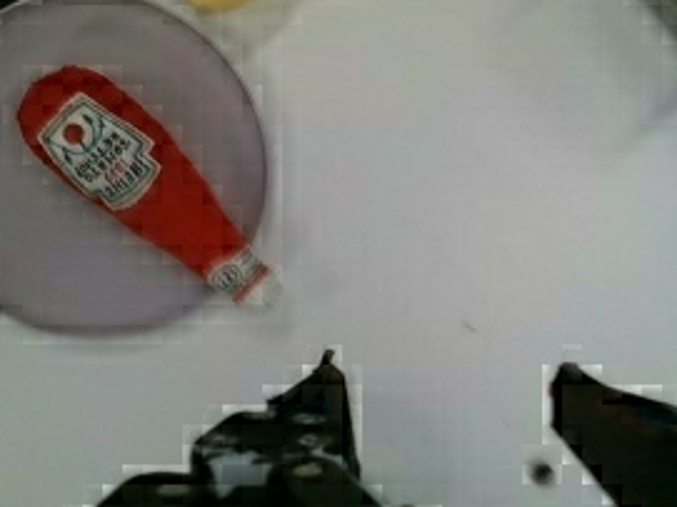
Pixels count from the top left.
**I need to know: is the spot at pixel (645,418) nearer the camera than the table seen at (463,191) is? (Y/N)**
Y.

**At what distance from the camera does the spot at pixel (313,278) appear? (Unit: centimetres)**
Its depth is about 55.6 centimetres.

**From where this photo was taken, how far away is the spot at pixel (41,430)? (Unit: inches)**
Around 20.9 inches.

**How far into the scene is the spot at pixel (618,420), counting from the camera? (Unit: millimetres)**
Close to 154 millimetres.

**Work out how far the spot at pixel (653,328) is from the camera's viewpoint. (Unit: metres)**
I'd say 0.576 metres.

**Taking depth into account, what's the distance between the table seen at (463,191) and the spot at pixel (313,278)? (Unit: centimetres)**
Looks like 12.7 centimetres.

